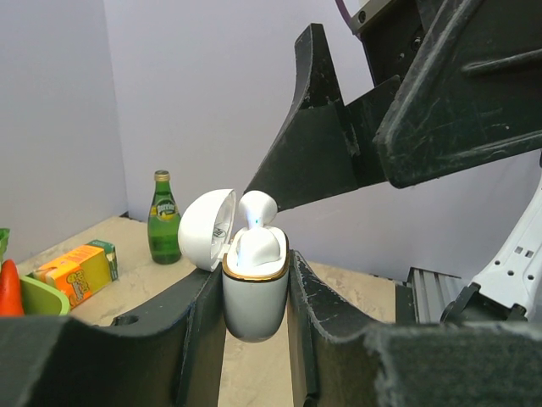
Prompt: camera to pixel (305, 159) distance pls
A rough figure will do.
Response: Close to 17 cm.

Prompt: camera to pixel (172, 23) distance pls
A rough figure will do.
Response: Close to 68 cm.

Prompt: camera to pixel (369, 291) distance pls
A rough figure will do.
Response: Close to 63 cm.

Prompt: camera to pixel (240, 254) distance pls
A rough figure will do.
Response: Close to 11 cm.

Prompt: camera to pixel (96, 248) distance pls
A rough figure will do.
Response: Close to 56 cm.

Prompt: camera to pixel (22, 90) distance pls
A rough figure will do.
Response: Close to 58 cm.

